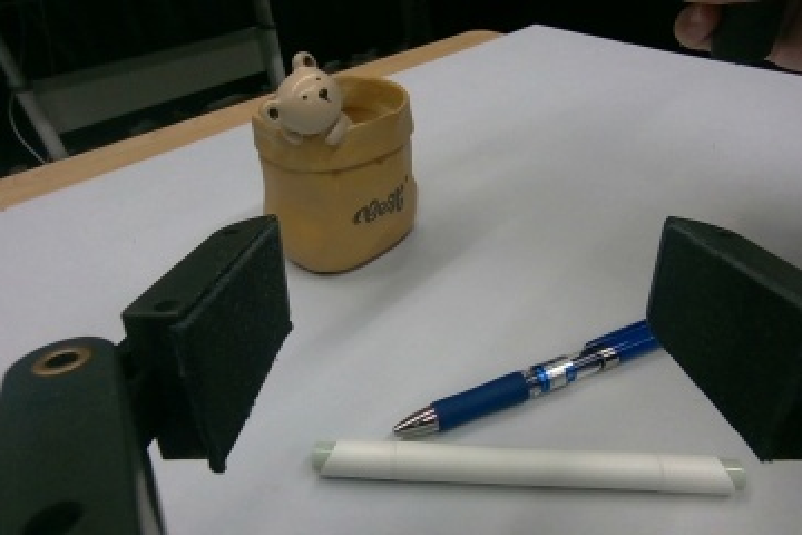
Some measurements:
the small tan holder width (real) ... 3 in
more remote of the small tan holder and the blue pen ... The small tan holder
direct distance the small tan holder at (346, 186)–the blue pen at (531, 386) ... 5 in
